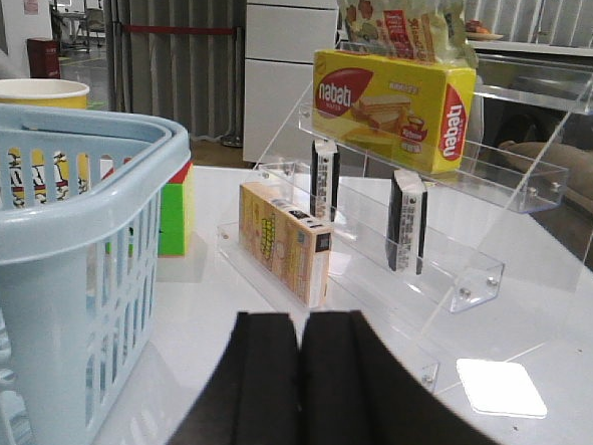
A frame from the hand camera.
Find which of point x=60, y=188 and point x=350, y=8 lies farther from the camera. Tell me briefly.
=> Point x=350, y=8 is further away.
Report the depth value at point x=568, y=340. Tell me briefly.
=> Maybe 483 mm.
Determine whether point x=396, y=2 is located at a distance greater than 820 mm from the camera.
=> No.
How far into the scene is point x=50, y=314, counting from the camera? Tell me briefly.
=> About 244 mm from the camera.
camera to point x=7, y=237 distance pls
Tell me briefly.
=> Approximately 200 mm.
